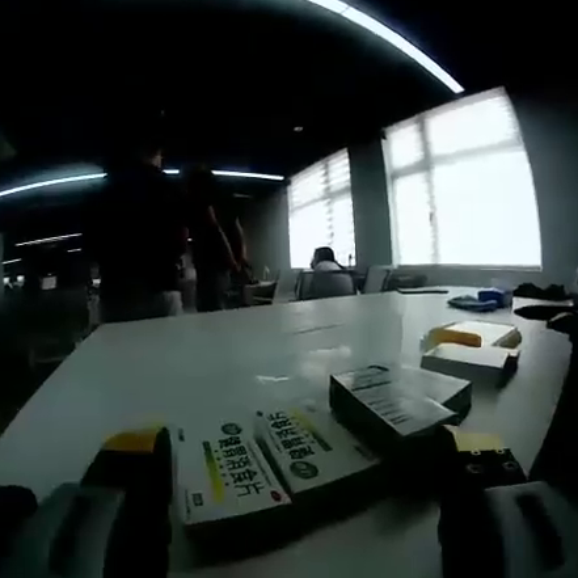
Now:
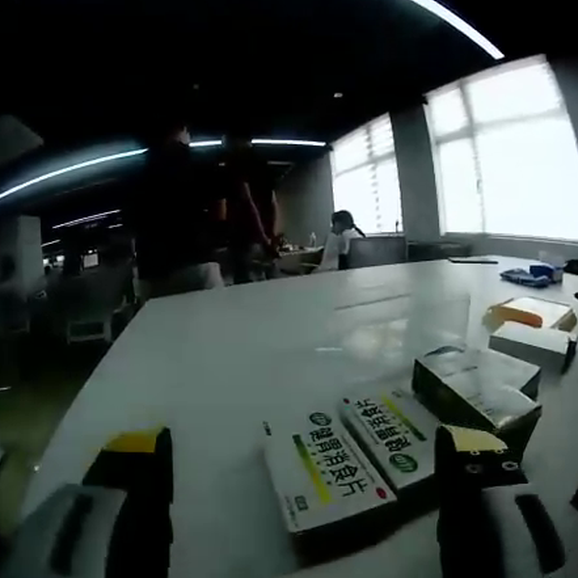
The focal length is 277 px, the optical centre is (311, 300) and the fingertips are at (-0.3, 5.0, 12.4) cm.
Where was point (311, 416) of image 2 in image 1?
[223, 426]
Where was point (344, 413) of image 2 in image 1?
[256, 424]
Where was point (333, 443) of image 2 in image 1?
[239, 450]
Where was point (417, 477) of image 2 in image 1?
[315, 483]
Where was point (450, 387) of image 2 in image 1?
[359, 399]
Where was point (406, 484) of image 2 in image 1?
[303, 489]
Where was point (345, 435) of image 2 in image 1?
[251, 444]
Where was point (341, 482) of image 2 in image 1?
[239, 484]
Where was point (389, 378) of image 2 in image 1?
[316, 395]
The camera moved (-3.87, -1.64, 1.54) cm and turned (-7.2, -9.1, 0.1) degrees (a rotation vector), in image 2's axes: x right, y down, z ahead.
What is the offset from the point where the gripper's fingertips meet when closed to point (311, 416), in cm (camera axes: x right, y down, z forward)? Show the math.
In image 1: (223, 426)
Lens distortion: too large to triangulate
Depth by eye ≈ 21.4 cm
Right of the camera ≈ 0.0 cm
Down from the camera ≈ 9.5 cm
Offset = (right, down, depth) - fingertips = (0.0, 9.5, 21.4) - (-0.3, 5.0, 12.4) = (0.3, 4.5, 9.0) cm
Would the fingertips close on that exact spot? no
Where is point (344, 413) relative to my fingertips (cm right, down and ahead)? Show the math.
In image 1: (256, 424)
Lens distortion: too large to triangulate
Depth by eye ≈ 21.4 cm
Right of the camera ≈ 2.7 cm
Down from the camera ≈ 9.3 cm
Offset = (right, down, depth) - fingertips = (2.7, 9.3, 21.4) - (-0.3, 5.0, 12.4) = (3.0, 4.3, 9.0) cm
Would the fingertips close on that exact spot? no
